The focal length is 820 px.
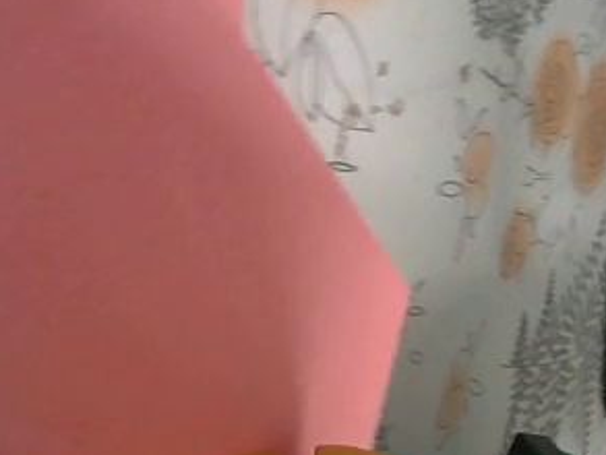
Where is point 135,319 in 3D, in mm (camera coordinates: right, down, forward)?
(-16, 9, 77)

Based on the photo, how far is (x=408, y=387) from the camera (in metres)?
0.176

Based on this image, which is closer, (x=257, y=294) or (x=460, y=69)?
(x=257, y=294)

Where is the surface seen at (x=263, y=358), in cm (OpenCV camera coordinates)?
(-0.4, 1.4, 8.7)

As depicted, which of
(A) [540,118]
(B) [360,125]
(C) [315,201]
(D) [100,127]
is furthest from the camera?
(A) [540,118]

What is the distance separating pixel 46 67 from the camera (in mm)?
66

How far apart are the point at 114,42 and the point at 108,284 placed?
2.2 centimetres

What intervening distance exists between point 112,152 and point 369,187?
0.261 ft

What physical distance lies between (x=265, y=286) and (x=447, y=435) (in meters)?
0.130

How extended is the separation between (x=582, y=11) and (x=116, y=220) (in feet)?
0.569

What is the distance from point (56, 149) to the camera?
0.225 ft

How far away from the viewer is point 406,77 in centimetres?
14.7

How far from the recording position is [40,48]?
66 mm

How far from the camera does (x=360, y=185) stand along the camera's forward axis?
0.143m

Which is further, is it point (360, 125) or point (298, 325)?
point (360, 125)

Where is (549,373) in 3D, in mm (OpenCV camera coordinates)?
(76, 45, 255)

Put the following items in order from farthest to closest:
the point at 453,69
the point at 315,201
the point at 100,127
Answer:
the point at 453,69 > the point at 315,201 > the point at 100,127

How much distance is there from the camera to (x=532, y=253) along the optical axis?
0.720 ft

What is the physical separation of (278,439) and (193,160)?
0.034 m

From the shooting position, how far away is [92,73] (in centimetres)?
6.8

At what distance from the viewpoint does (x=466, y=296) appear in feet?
0.624
